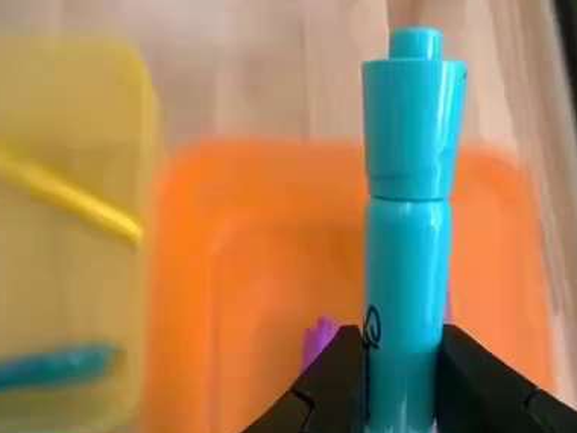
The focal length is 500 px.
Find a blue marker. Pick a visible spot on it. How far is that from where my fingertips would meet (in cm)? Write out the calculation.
Where the fingertips would meet: pixel (395, 347), depth: about 10.9 cm
Blue marker: pixel (412, 81), depth: about 7.8 cm
Ahead = object depth - fingertip depth = 7.8 - 10.9 = -3.1 cm
Right of the fingertips: about 0.0 cm
Down from the fingertips: about -4.7 cm
Total distance = sqrt(ahead^2 + right^2 + down^2) = sqrt((-3.1)^2 + 0.0^2 + (-4.7)^2) = 5.6 cm
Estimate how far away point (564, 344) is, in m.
0.229
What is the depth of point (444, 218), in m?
0.086
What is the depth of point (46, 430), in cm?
19.1
